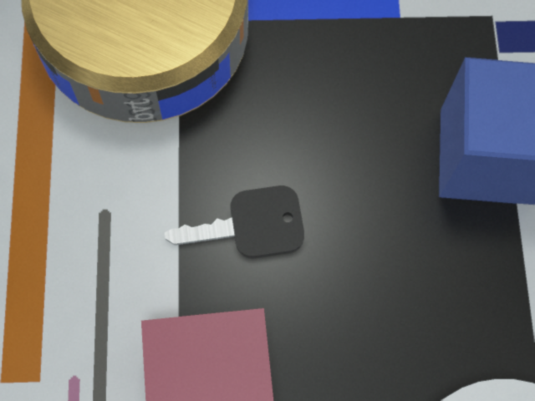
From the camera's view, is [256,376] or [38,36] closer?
[256,376]

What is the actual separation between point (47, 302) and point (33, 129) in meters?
0.07

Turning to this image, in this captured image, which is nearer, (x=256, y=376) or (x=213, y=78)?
(x=256, y=376)

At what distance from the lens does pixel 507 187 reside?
0.33 m

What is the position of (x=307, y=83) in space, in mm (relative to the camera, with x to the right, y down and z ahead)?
(16, -47, 360)

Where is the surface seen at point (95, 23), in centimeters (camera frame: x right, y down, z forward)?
(-6.3, -6.5, 32.8)

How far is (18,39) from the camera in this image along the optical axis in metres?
0.36

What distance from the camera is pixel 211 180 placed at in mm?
346

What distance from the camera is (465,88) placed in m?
0.31

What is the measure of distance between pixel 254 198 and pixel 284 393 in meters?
0.07

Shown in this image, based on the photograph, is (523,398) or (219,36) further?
(219,36)

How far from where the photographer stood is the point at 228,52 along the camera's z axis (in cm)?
33.5

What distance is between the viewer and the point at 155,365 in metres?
0.29

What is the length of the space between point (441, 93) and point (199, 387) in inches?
6.06

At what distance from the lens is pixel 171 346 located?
29.6 cm

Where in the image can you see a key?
[253,224]

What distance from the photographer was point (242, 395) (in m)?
0.29

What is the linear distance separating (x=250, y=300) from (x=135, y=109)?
0.08 metres
